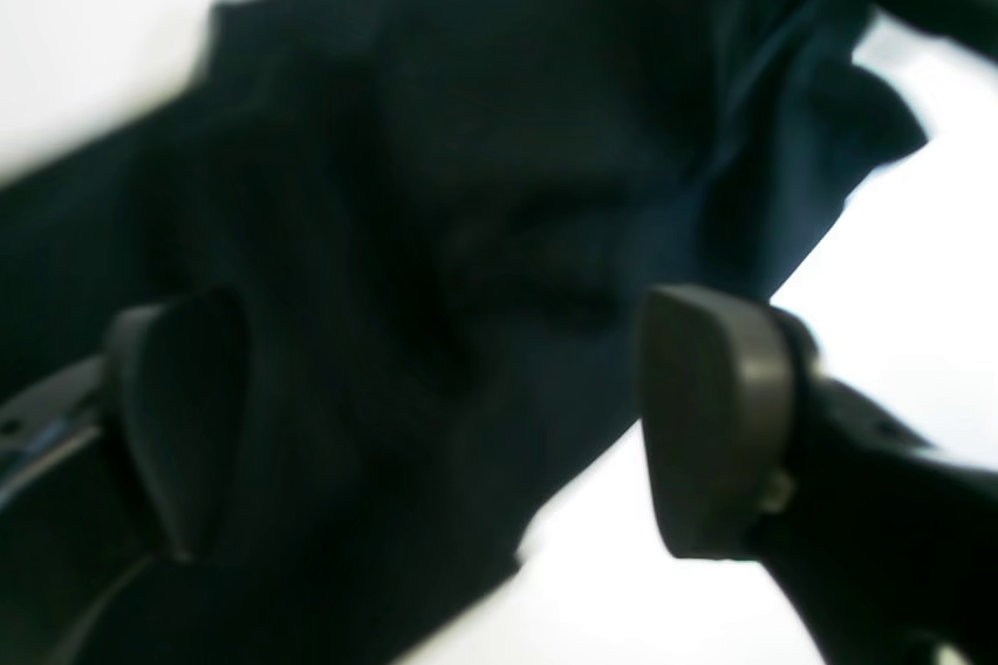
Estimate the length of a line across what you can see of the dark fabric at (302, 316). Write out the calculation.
Actual span ≈ 16.7 cm
Endpoints: (163, 109), (487, 591)
Apparent span = √((487 − 163)² + (591 − 109)²) = 581 px
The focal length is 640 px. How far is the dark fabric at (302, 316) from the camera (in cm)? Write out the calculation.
Depth = focal length × actual span ÷ apparent span = 640 × 16.7 ÷ 581 = 18.4 cm
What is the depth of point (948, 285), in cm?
26.2
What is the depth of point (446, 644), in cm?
18.8
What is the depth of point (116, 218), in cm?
15.8
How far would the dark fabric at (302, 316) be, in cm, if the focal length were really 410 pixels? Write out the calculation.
Depth = focal length × actual span ÷ apparent span = 410 × 16.7 ÷ 581 = 11.8 cm
